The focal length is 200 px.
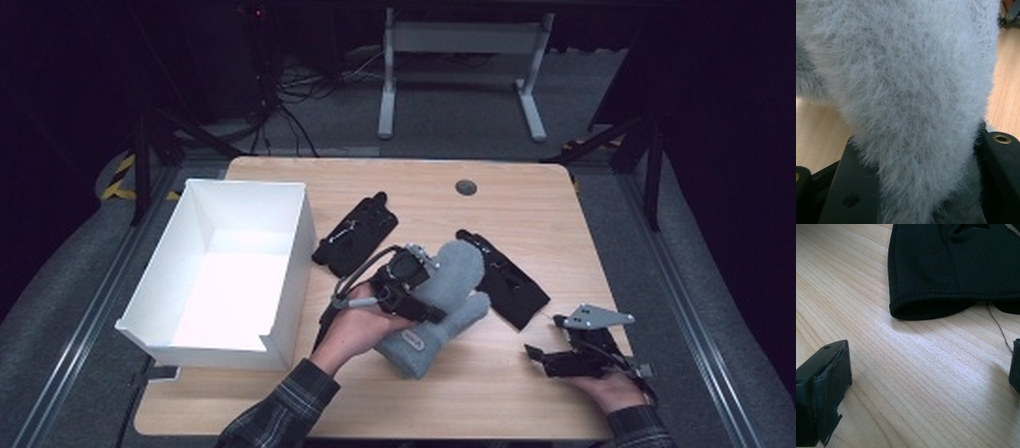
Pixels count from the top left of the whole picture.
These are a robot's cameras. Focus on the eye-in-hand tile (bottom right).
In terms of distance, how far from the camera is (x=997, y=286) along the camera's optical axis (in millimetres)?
110

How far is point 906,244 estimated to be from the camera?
5.10 inches

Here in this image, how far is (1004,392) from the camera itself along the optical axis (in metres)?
0.098

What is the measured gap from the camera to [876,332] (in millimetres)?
115

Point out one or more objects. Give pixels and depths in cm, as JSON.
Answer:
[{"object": "black glove", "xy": [969, 266], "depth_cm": 11.8}]

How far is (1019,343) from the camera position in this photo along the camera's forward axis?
8.2cm

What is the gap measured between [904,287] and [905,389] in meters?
0.054

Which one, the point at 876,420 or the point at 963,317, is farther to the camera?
the point at 963,317

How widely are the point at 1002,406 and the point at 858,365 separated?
0.241 feet

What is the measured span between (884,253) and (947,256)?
0.163 feet

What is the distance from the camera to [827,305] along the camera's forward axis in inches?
4.92

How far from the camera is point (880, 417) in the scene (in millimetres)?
93

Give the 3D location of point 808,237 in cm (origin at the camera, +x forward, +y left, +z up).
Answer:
(15.8, 7.7, 7.6)

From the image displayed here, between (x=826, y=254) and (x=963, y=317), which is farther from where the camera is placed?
(x=826, y=254)

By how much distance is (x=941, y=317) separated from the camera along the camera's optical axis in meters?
0.119

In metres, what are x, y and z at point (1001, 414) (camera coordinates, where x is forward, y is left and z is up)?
(0.093, -0.044, -0.037)

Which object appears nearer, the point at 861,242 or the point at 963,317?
the point at 963,317

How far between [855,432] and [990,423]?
0.061m
